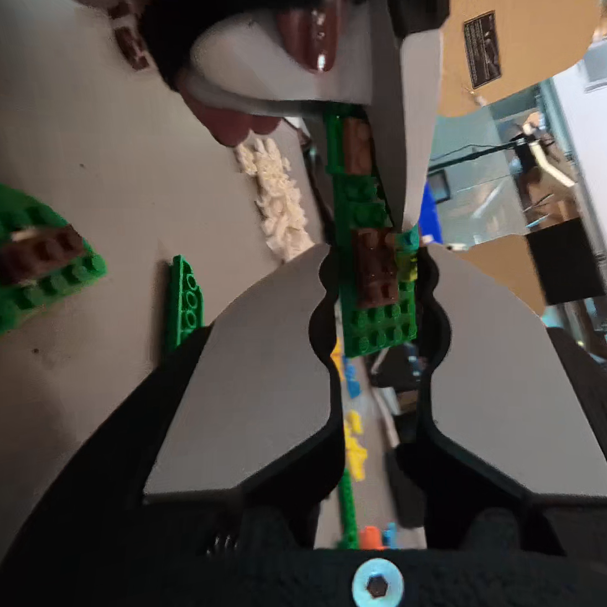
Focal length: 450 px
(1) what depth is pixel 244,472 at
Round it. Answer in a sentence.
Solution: The range from the camera to pixel 244,472 is 0.07 metres.
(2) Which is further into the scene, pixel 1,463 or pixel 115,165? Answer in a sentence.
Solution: Ranking pixel 1,463 and pixel 115,165 by depth, the farther comes out as pixel 115,165.
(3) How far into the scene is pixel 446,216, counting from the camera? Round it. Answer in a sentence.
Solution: Pixel 446,216 sits 3.73 metres from the camera.
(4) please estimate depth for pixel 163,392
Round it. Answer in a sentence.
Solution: The photo places pixel 163,392 at a depth of 0.09 metres.
